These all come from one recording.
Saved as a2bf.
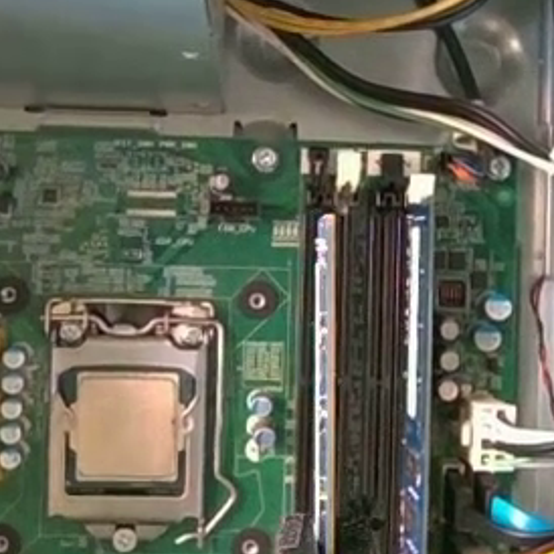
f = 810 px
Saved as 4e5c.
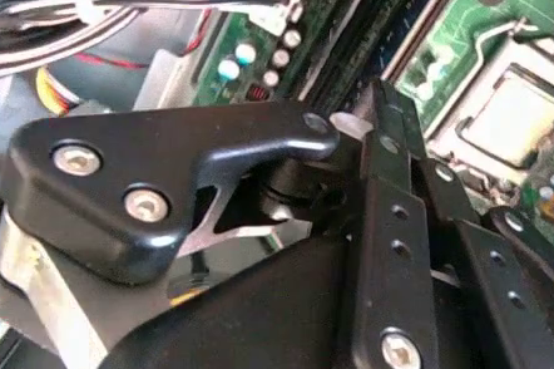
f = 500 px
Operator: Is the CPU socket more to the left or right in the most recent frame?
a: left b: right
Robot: b
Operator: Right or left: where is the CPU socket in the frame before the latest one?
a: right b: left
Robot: b
